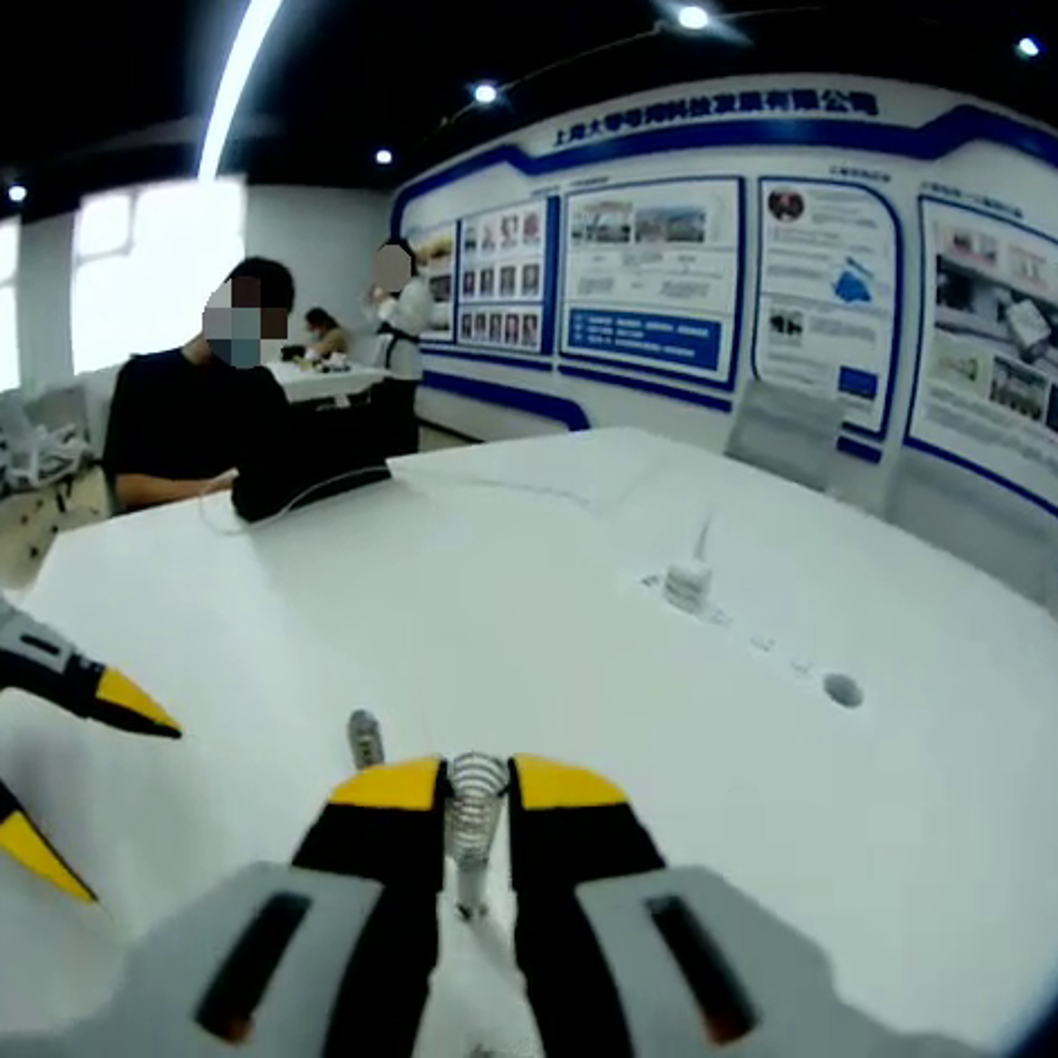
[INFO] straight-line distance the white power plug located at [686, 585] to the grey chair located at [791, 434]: 159.7 centimetres.
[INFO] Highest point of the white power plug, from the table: 4.1 centimetres.
